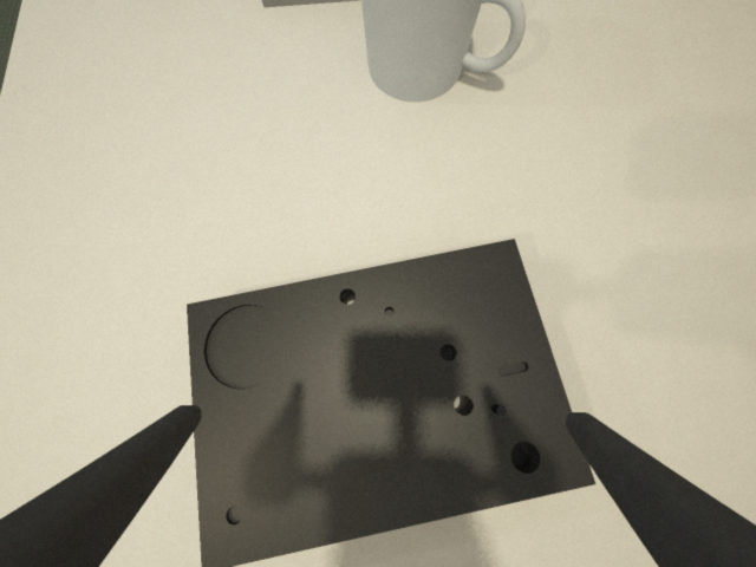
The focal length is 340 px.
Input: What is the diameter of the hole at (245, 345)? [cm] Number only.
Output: 5.2
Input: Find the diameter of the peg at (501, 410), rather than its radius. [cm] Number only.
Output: 0.5
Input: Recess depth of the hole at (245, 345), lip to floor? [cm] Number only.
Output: 0.4
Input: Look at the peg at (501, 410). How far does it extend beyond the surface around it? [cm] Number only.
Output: 1.0
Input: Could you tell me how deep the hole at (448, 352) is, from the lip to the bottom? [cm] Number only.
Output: 1.4
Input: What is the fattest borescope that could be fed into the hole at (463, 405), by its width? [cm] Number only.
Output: 1.1
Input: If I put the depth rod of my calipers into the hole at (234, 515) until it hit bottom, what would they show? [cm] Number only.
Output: 0.3
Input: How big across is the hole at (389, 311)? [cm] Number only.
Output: 0.6
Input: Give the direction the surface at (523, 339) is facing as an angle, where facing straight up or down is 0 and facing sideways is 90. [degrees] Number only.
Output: 0
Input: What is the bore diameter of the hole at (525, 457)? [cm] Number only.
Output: 1.6
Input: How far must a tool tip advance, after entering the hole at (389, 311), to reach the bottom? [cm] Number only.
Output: 1.1
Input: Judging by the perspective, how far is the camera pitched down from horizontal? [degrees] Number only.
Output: 75
